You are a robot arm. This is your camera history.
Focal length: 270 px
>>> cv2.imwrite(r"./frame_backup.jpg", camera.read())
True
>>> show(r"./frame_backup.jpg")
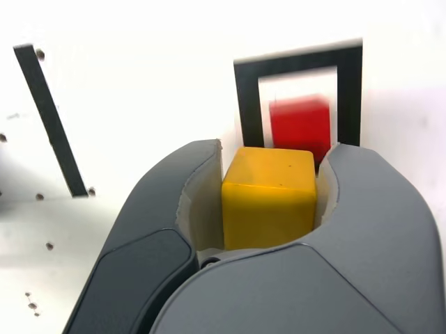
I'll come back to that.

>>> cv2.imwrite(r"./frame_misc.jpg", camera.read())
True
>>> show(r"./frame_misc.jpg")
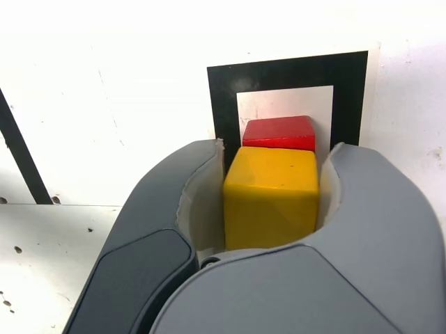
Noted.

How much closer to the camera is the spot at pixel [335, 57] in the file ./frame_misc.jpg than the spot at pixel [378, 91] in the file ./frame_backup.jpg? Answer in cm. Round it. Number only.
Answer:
5
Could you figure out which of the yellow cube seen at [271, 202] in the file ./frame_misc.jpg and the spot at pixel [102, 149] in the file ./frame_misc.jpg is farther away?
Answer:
spot at pixel [102, 149] in the file ./frame_misc.jpg
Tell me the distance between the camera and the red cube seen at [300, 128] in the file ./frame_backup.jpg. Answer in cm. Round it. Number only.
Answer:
19
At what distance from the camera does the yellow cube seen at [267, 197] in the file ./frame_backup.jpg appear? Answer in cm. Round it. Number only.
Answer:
12
